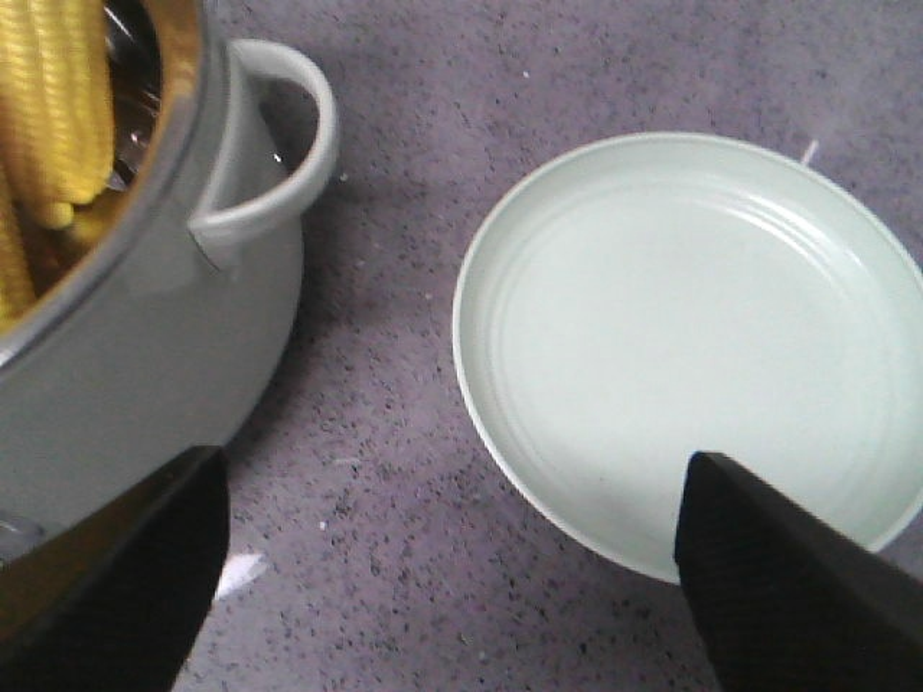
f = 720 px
**Q: how far are the fingertips from the white plate @ x=671, y=296?
(1) 12.2 centimeters (2) 6.5 centimeters (3) 22.7 centimeters**
3

**Q: how far are the fingertips from the cob @ x=55, y=92?
(1) 21.8 centimeters (2) 12.5 centimeters (3) 7.1 centimeters (4) 38.1 centimeters**
1

